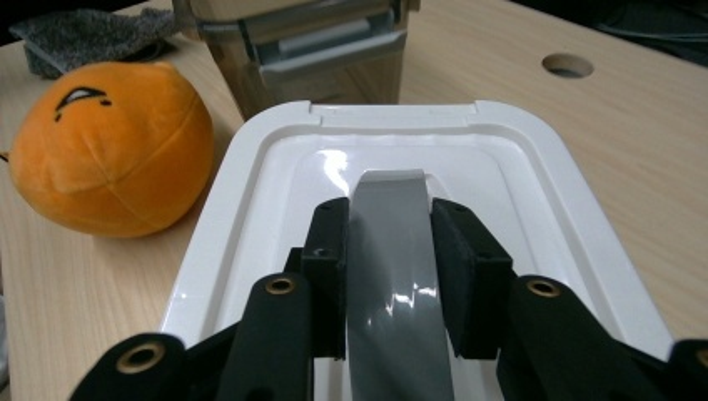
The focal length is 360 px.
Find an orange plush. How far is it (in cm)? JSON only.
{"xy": [111, 154], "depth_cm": 20.5}
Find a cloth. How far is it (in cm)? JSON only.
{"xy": [82, 37], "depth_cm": 41.2}
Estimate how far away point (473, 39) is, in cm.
42.3
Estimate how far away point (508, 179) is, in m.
0.182
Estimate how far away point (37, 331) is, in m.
0.231
